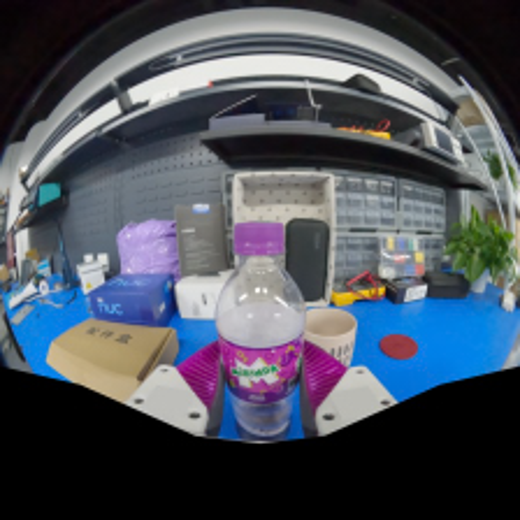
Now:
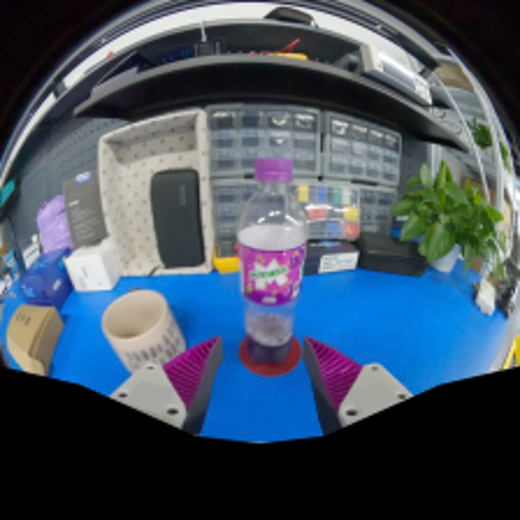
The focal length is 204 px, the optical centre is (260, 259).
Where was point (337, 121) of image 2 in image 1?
[406, 186]
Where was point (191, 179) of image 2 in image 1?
[324, 229]
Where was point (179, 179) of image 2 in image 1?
[316, 228]
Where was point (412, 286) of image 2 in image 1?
[461, 304]
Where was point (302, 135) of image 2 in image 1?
[386, 198]
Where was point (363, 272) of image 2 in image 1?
[430, 300]
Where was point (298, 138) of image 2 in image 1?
[383, 200]
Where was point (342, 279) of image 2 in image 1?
[419, 307]
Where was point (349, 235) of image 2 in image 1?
[418, 273]
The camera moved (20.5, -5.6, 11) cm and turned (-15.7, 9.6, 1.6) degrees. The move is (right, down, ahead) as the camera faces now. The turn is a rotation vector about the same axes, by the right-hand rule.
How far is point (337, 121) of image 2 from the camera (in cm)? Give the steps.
Match in image 1: (406, 186)
Lens distortion: too large to triangulate
Estimated depth ~ 39.7 cm
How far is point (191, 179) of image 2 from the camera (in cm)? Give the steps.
Match in image 1: (324, 229)
Lens distortion: too large to triangulate
Estimated depth ~ 34.8 cm
